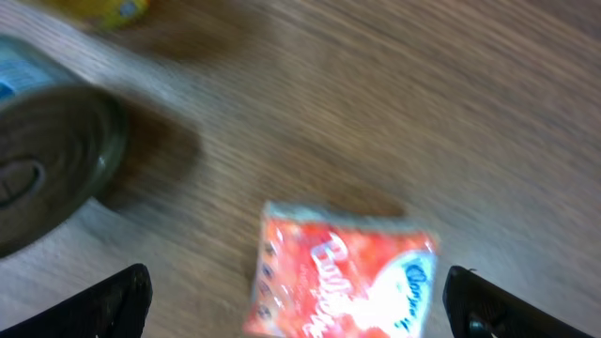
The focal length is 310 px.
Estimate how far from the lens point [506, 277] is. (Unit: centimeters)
14.8 cm
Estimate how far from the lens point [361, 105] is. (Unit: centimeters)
14.0 cm
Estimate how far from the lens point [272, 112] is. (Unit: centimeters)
14.0 cm
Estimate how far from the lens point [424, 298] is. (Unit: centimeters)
11.5 cm
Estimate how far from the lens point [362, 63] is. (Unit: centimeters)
13.8 cm
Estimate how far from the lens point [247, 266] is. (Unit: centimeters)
14.7 cm
